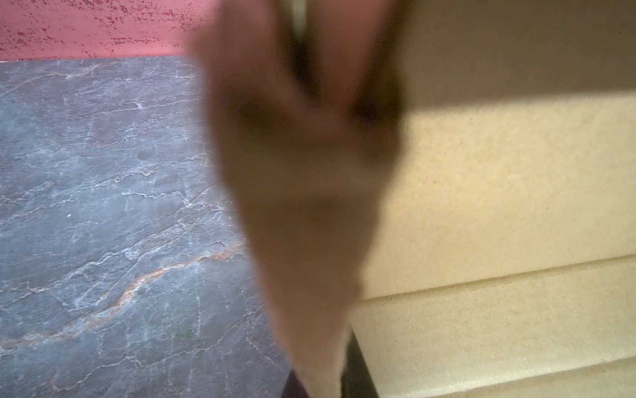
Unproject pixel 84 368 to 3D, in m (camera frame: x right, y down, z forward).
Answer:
(-0.134, 0.091, 0.152)

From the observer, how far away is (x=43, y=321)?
0.549 feet

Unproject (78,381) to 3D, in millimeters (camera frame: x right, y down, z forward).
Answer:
(-135, 96, 149)

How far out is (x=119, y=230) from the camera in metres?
0.198

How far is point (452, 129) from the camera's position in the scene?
0.067 metres

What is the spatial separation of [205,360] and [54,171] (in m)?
0.218

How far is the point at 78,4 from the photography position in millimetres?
307

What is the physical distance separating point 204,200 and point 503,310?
222mm

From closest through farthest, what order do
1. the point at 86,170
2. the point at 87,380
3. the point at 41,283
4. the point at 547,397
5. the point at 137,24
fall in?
the point at 547,397
the point at 87,380
the point at 41,283
the point at 86,170
the point at 137,24

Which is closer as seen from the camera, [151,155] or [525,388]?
[525,388]

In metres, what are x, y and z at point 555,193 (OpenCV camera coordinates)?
(0.085, -0.002, 0.085)

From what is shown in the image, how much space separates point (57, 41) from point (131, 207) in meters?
0.310

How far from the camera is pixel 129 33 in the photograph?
13.13 inches

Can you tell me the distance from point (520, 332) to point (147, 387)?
21.5cm

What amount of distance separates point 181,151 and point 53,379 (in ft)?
0.538

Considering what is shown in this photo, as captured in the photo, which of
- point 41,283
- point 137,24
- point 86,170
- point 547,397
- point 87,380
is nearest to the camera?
point 547,397

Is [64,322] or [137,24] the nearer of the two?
[64,322]

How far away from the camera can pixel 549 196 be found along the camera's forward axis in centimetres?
8.7

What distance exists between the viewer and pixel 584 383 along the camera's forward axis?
0.425ft

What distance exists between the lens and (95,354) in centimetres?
15.6

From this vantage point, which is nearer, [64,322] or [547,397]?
[547,397]

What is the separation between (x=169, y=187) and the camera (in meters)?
0.216
